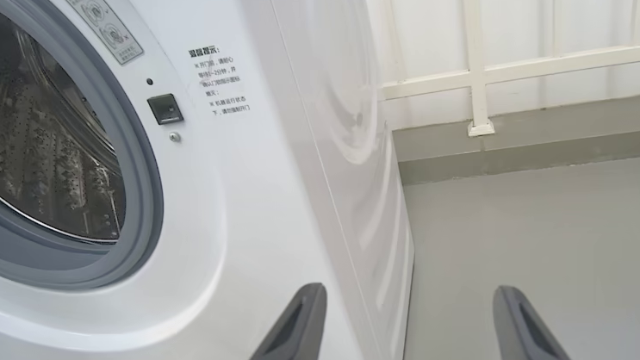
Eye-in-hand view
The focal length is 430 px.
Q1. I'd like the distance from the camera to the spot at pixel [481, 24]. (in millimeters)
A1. roughly 1024 millimeters

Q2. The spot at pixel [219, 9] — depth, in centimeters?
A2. roughly 29.7 centimeters

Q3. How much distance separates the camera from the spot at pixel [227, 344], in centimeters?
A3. roughly 45.9 centimeters

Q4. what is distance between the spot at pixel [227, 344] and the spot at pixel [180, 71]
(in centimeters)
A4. roughly 28.5 centimeters

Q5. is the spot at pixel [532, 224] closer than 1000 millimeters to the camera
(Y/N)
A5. Y

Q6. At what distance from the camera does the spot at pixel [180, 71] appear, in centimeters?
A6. roughly 32.4 centimeters

